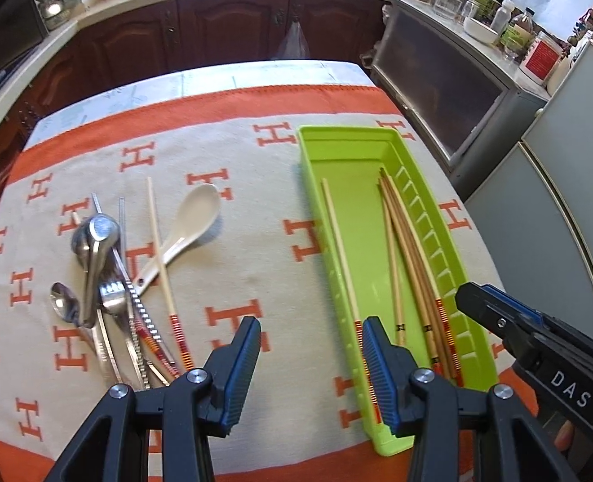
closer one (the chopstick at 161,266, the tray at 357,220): The chopstick.
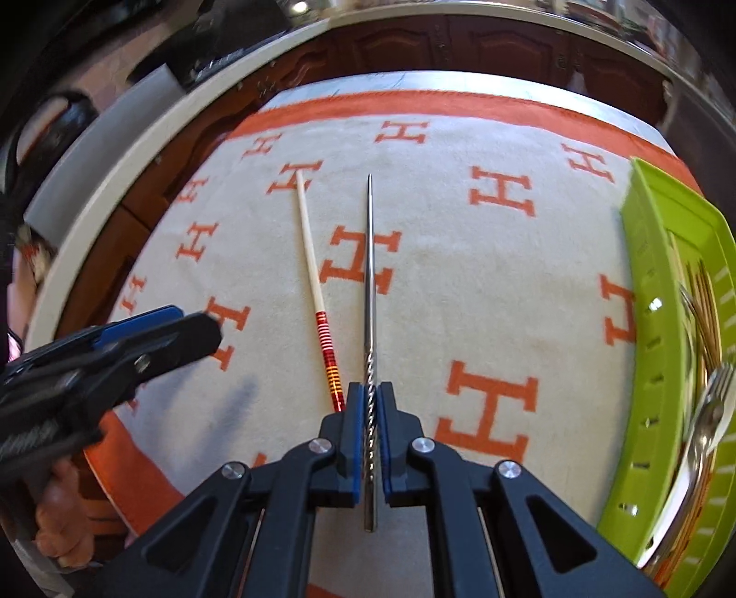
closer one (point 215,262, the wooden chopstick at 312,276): The wooden chopstick at 312,276.
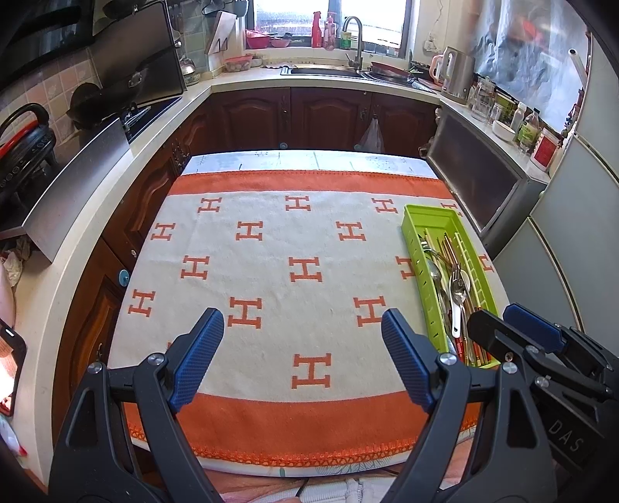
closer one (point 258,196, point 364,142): Point 258,196.
